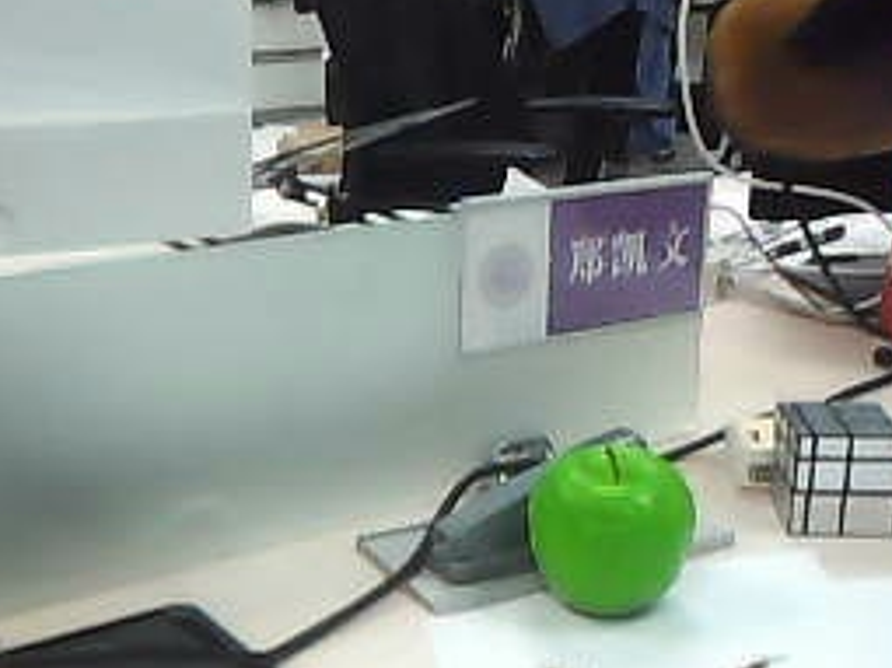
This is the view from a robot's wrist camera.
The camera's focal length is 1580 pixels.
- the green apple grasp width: 7.7 cm
